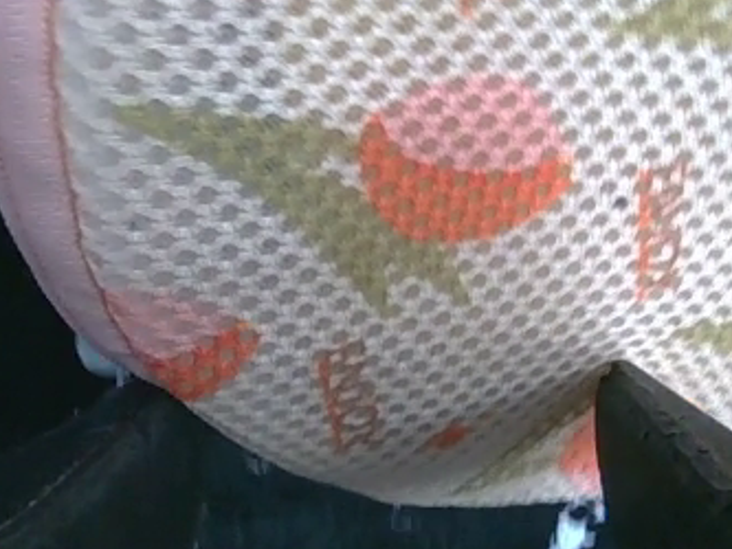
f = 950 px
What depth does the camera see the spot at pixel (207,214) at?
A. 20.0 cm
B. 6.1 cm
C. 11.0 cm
C. 11.0 cm
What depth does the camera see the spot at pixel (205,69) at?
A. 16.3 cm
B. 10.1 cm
B. 10.1 cm
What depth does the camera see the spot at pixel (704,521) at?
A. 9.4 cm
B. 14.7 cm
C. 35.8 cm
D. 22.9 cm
A. 9.4 cm
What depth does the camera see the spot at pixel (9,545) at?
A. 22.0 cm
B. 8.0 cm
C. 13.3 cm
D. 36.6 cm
B. 8.0 cm
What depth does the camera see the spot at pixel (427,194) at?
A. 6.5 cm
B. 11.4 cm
B. 11.4 cm
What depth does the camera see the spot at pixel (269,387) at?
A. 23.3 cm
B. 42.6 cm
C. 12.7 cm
C. 12.7 cm
